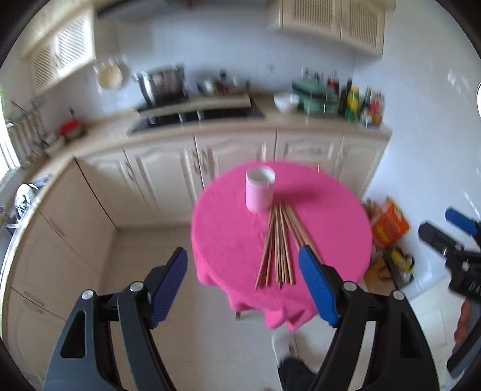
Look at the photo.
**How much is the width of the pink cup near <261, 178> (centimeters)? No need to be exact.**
Probably around 7 cm.

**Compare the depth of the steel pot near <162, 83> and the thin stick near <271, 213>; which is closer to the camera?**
The thin stick, by the look of it.

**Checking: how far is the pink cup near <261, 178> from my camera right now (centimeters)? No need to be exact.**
50 cm or so.

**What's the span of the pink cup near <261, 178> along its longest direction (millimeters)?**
It's about 127 mm long.

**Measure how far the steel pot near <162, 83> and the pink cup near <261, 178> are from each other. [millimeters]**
Approximately 791 mm.

